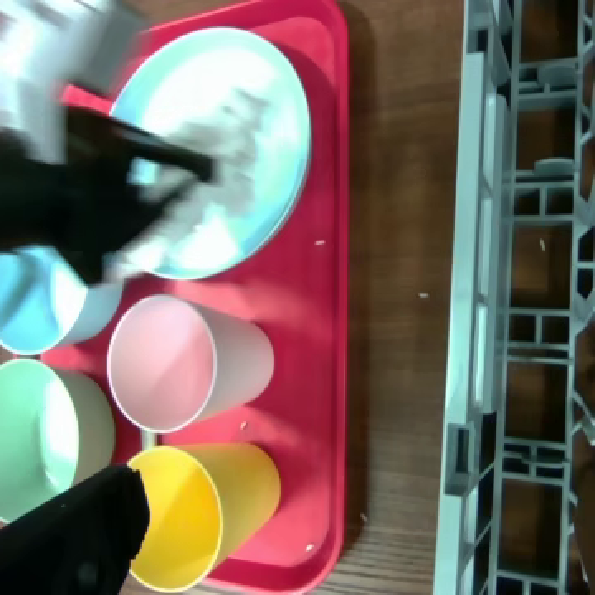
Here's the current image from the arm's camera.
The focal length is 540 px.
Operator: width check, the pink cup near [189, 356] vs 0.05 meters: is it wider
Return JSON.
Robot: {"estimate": true}
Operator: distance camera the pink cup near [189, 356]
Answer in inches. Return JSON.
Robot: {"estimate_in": 14}
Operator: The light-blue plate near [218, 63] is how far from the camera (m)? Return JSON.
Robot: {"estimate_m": 0.40}
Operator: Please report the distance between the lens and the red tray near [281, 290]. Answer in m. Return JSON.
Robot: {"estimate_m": 0.37}
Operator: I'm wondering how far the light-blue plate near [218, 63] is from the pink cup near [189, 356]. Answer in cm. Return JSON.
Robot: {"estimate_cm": 22}
